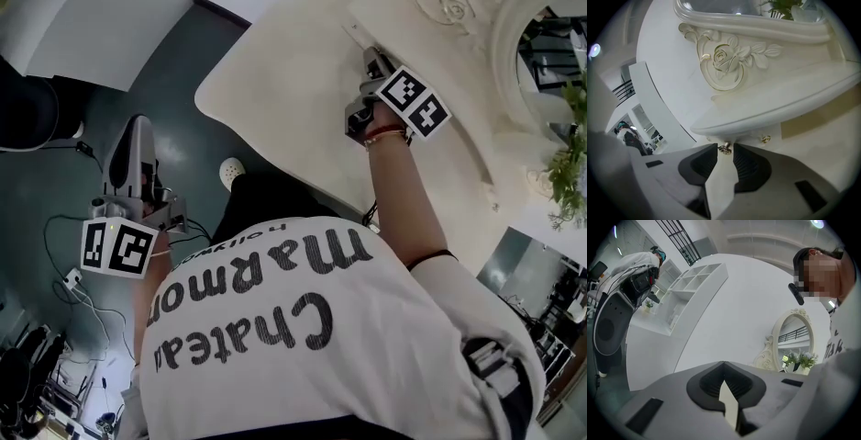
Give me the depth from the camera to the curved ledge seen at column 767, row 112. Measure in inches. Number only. 2
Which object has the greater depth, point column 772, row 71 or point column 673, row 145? point column 673, row 145
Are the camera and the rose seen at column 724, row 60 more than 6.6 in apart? Nope.
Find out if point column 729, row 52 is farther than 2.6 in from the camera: Yep.
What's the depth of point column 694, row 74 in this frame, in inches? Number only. 9
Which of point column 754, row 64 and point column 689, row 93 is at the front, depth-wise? point column 754, row 64
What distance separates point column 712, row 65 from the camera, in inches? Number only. 6
